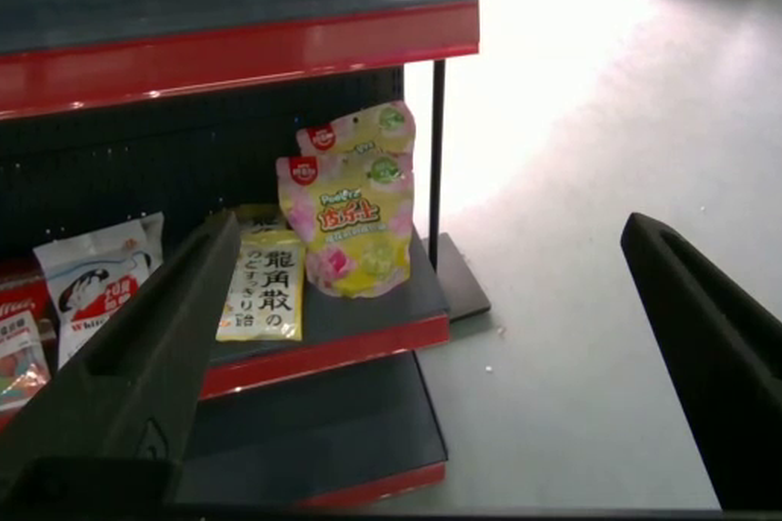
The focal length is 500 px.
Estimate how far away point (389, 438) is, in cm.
102.1
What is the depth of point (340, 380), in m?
1.090
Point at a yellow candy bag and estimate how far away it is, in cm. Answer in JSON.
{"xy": [268, 286], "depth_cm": 71.5}
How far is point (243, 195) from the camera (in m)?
0.849
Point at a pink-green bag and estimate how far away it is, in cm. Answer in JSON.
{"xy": [345, 202], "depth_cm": 64.3}
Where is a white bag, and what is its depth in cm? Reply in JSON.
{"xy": [96, 286], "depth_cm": 69.0}
